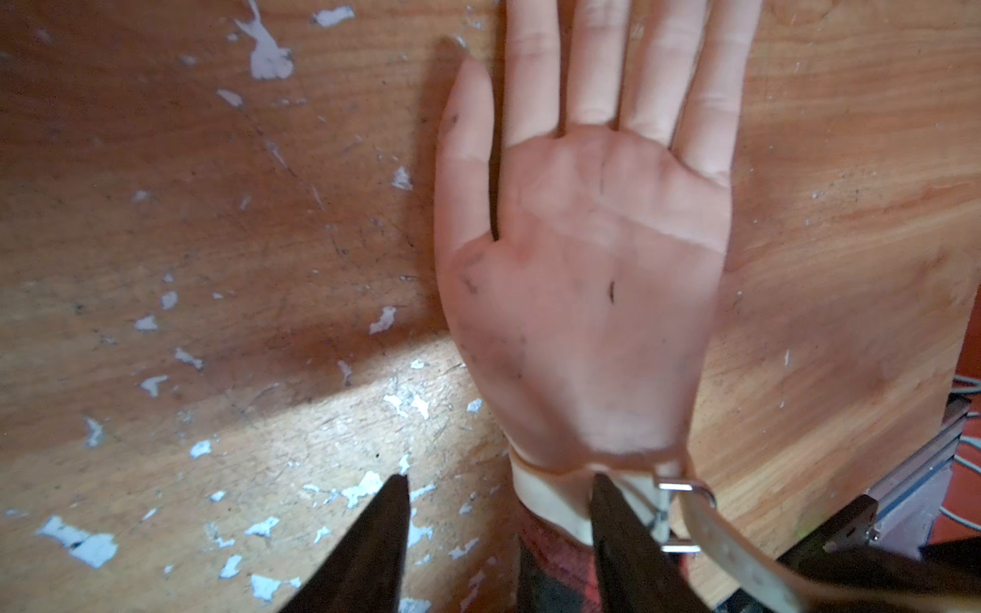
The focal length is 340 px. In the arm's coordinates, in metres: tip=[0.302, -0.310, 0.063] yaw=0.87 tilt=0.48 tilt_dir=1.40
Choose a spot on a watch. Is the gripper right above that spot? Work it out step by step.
Watch: pixel (552, 493)
Going straight down, the gripper lands at: (449, 407)
Offset right in the image ~ 0.020 m
Offset up in the image ~ -0.009 m
Image right, in the arm's axes = (cos(yaw), sin(yaw)) = (cos(0.87), sin(0.87)) = (0.645, 0.764)
Image up, in the arm's axes = (-sin(yaw), cos(yaw)) = (-0.764, 0.645)
Move = offset right * image right + offset up * image up = 0.020 * (0.645, 0.764) + (-0.009) * (-0.764, 0.645) = (0.020, 0.009) m
Goal = tip + move = (0.302, -0.310) + (0.020, 0.009) = (0.322, -0.301) m
Distance to move = sqrt(0.020**2 + 0.009**2) = 0.022 m
Lined up (within 0.02 m)? 0.022 >= 0.02, so no
